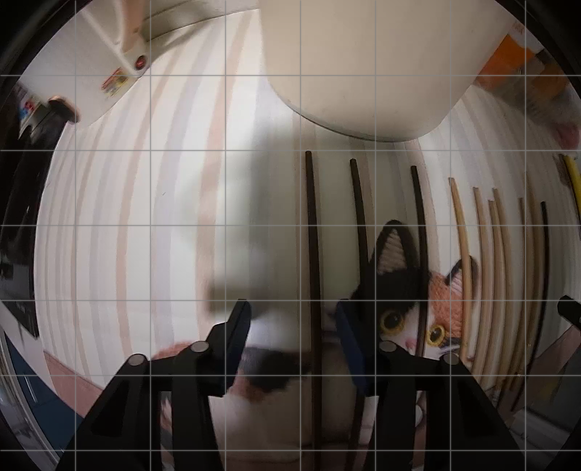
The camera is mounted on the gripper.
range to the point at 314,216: 4.8 inches
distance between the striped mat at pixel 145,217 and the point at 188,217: 1.4 inches
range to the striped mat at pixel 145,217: 5.0 inches
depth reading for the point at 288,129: 5.0 inches
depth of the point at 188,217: 4.9 inches
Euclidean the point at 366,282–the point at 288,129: 4.1 inches
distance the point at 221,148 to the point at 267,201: 1.9 inches
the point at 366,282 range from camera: 4.6 inches
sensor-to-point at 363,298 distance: 4.5 inches
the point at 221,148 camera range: 5.0 inches
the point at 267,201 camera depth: 4.8 inches
